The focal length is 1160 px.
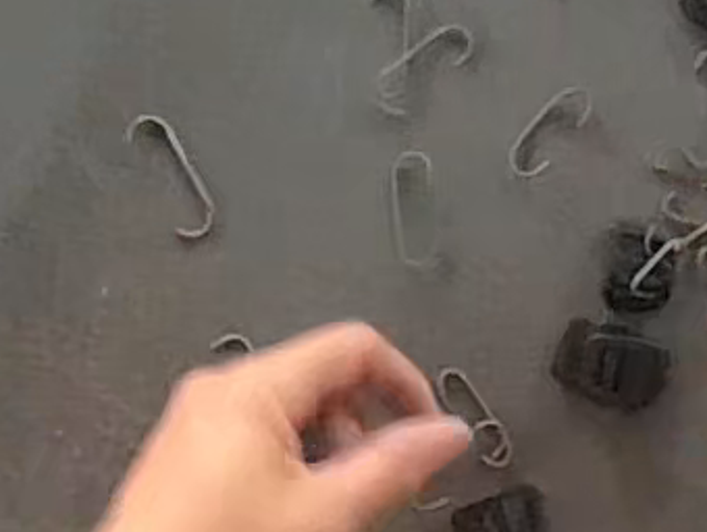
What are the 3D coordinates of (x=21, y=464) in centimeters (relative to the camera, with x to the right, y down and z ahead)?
(-11.6, 6.9, 42.2)

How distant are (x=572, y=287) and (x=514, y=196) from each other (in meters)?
0.040

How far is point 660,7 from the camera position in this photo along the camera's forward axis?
0.420m

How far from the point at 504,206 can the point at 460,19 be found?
71mm

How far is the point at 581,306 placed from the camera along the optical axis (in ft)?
1.383

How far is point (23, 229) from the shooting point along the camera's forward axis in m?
0.420

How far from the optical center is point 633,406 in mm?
423

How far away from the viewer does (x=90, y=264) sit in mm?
422

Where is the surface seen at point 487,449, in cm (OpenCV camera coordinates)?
(4.9, 6.7, 42.4)

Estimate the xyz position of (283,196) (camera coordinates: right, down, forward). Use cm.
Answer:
(-2.5, -2.5, 42.1)

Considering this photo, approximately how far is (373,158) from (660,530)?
17.4 centimetres

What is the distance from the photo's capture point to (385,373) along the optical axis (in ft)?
1.194

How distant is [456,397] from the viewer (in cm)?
42.4

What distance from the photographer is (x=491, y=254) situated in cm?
42.2

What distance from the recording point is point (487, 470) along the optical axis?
424 mm

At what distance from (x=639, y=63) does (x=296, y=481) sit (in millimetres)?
205

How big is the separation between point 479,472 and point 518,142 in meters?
0.122

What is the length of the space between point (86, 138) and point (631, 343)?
0.211 meters
